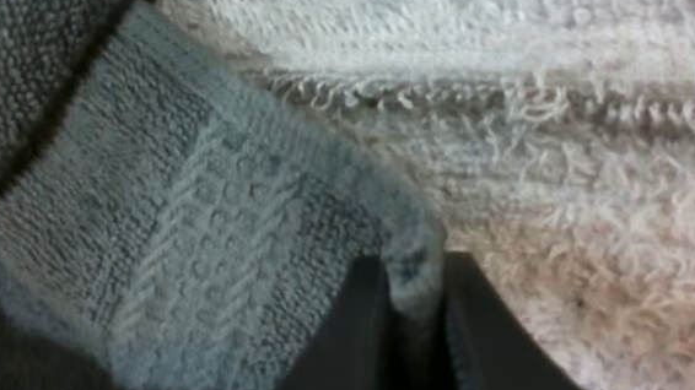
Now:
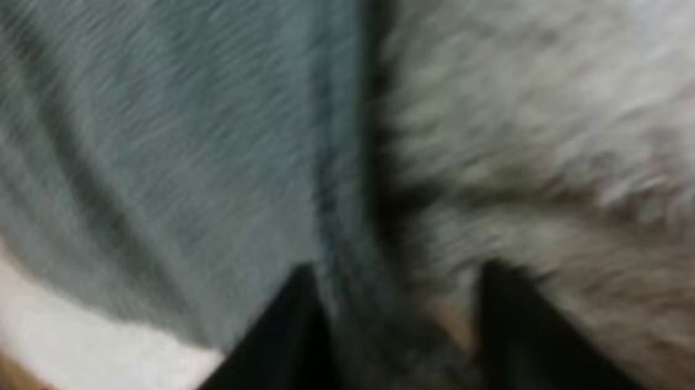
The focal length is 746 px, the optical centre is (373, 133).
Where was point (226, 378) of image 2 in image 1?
on the gripper
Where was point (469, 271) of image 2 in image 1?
out of view
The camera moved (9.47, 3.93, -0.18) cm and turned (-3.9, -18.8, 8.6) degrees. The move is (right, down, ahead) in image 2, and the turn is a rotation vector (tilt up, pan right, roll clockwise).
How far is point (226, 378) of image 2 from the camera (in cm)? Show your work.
In image 1: it moves with the camera, so can't triangulate
Estimated depth ≈ 7.9 cm
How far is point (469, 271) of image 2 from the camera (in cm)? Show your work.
In image 1: out of view, so can't triangulate
Estimated depth ≈ 11.3 cm
